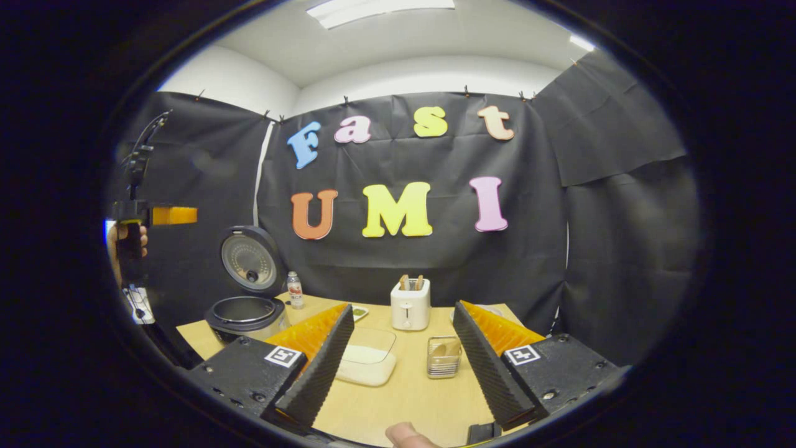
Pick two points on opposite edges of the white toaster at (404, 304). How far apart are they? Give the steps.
Real size ≈ 13.7 cm
Edge pixels: (390, 304), (430, 304)
Apparent size = 430 - 390 = 40 px
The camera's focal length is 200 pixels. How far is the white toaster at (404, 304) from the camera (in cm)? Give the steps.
Distance = focal length · real size / apparent size = 200 · 13.7 / 40 = 68.5 cm
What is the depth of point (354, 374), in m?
0.32
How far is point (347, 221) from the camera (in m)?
1.05
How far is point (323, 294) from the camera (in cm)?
103.6
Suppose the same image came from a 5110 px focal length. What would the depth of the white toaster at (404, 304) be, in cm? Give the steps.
Distance = focal length · real size / apparent size = 5110 · 13.7 / 40 = 1750.2 cm
